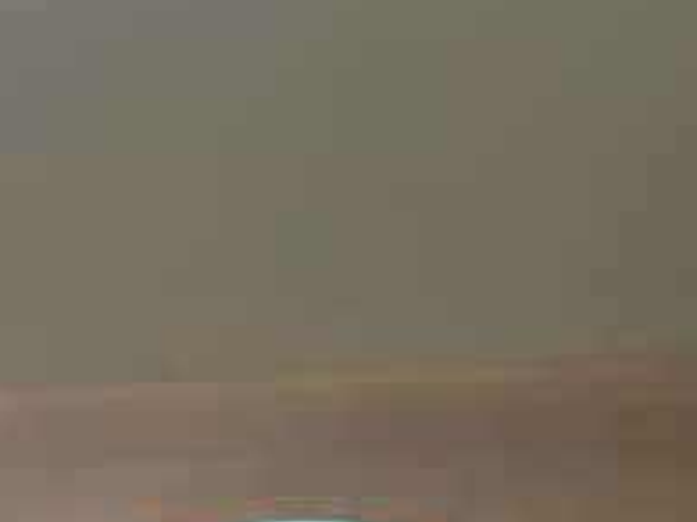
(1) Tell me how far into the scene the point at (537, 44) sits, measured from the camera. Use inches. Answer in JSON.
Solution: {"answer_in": 22.4}
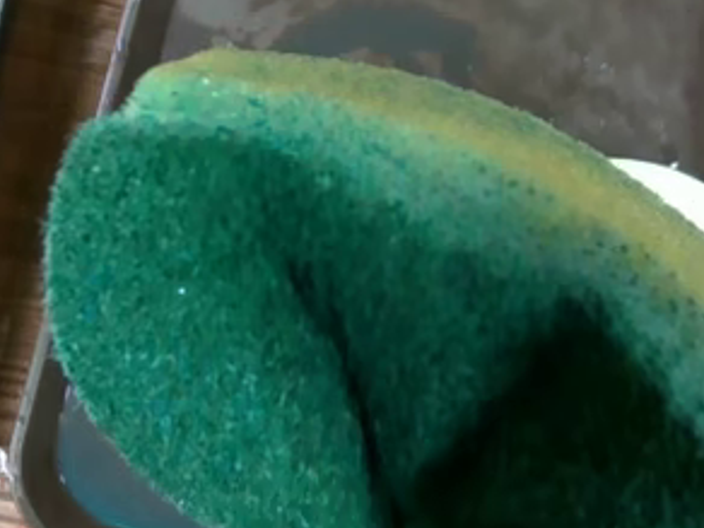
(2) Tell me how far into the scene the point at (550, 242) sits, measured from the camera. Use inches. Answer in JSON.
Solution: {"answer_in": 2.6}
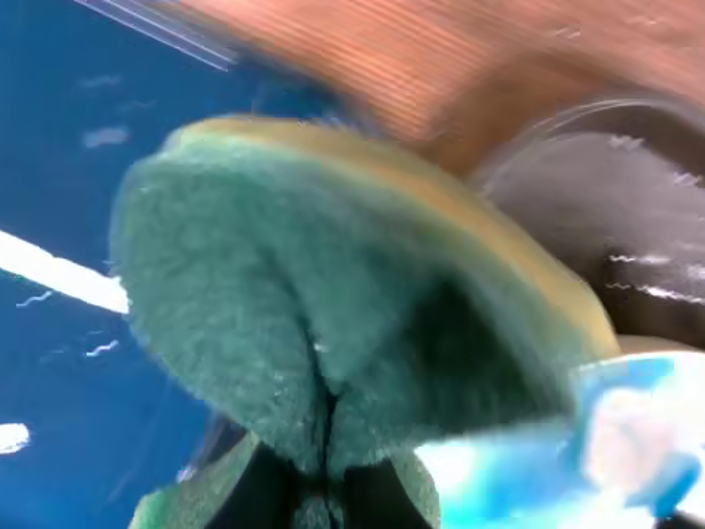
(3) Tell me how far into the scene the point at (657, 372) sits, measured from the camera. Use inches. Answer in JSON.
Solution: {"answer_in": 7.1}
